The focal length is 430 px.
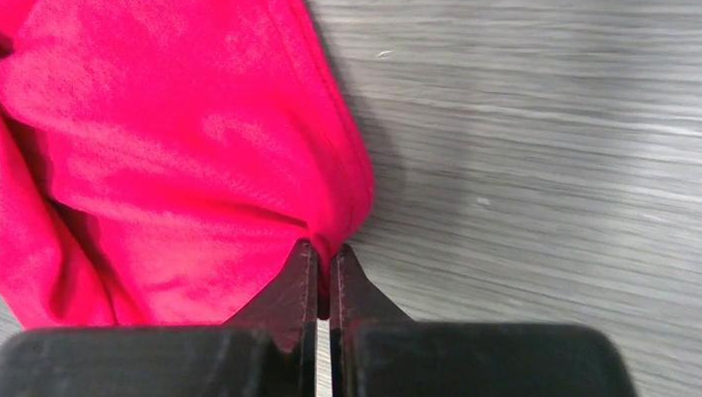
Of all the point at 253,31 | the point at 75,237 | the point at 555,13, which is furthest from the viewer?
the point at 75,237

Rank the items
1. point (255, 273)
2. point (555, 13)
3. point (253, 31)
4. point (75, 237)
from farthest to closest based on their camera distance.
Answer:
point (75, 237), point (255, 273), point (253, 31), point (555, 13)

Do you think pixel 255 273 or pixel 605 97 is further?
pixel 255 273

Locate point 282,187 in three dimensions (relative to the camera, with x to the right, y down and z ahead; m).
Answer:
(-0.023, -0.004, 0.140)

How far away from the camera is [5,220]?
17.3cm

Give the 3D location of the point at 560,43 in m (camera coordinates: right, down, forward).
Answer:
(0.055, -0.041, 0.115)

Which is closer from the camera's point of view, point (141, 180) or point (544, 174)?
point (544, 174)

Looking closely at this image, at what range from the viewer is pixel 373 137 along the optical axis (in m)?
0.14

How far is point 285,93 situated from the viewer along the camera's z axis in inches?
5.44

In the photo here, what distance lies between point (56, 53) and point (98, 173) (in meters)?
0.04

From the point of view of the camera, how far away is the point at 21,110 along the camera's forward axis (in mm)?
162

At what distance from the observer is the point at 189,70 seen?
145 millimetres

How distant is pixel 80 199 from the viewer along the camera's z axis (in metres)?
0.17

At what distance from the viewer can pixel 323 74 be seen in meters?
0.14

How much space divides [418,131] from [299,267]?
56mm

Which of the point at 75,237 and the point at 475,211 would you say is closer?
the point at 475,211

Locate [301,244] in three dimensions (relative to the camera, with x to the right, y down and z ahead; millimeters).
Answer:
(-16, 15, 140)

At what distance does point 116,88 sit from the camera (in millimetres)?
151

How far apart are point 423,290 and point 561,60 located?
0.08 m

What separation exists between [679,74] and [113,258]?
0.21 metres

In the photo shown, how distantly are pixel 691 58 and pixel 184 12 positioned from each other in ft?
0.47

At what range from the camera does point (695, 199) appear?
115 mm

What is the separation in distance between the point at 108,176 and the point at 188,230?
39mm
